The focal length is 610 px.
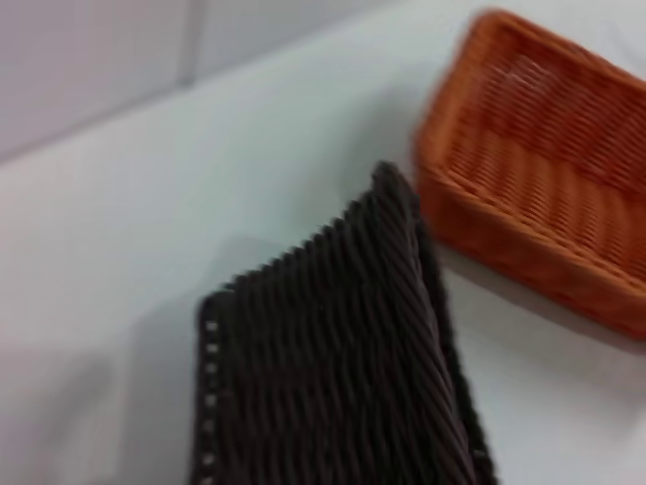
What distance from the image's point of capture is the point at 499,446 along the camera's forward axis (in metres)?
0.374

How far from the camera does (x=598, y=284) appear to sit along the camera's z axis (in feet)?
1.216

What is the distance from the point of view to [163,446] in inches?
13.10

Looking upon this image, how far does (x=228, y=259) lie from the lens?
40.0 centimetres

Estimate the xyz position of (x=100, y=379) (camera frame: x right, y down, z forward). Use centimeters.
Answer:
(-11.9, 7.4, 34.3)

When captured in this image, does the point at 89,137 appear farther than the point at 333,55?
No

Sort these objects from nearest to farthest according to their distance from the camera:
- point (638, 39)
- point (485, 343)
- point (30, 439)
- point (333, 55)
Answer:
point (30, 439) → point (485, 343) → point (333, 55) → point (638, 39)

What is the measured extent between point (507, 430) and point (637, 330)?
0.115 meters

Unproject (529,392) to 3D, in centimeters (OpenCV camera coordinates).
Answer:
(13.6, 9.4, 39.7)

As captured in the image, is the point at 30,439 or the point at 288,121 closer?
the point at 30,439

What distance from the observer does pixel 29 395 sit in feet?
1.085

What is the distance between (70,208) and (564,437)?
13.50 inches

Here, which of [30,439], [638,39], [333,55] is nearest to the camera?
[30,439]

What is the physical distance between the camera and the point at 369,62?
532 millimetres

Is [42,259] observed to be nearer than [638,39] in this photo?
Yes

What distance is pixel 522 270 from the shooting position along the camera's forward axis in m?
0.401

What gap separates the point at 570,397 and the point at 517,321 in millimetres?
58

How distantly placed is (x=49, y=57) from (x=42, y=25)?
23 millimetres

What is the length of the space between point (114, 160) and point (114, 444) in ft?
0.627

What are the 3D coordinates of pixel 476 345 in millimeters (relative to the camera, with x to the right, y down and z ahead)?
(105, 66, 406)

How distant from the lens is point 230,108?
46.9 centimetres

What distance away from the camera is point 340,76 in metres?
0.514

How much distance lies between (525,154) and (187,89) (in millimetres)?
270
